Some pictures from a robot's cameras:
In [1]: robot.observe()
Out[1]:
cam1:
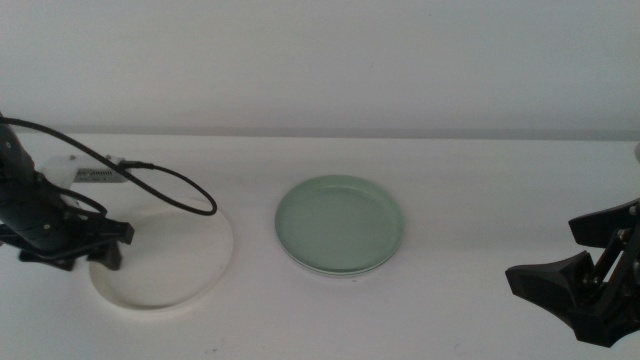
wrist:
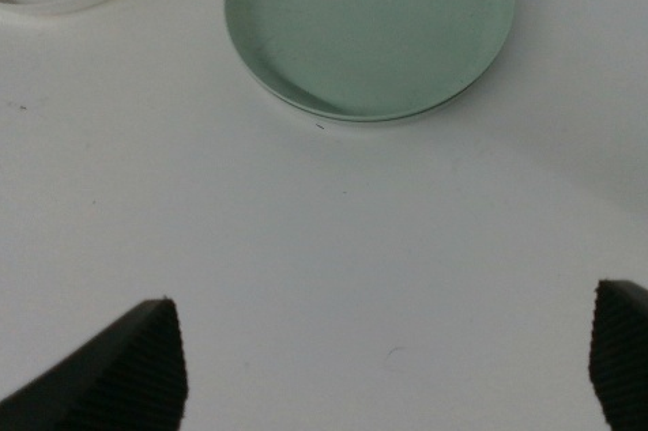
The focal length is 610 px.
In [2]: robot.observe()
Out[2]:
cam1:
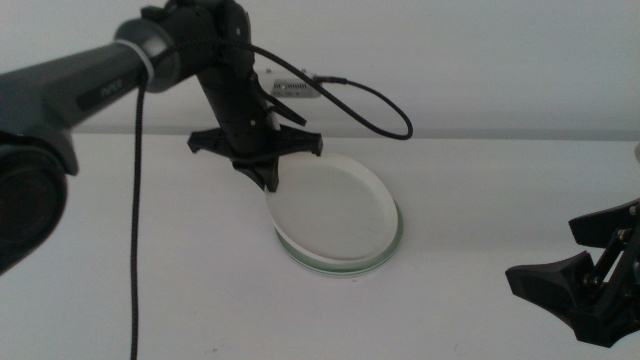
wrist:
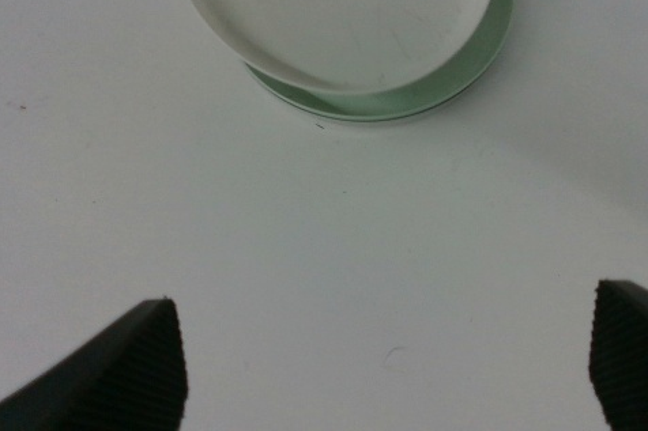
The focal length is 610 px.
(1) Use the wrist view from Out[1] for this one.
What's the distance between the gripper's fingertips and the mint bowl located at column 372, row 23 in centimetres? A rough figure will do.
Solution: 32
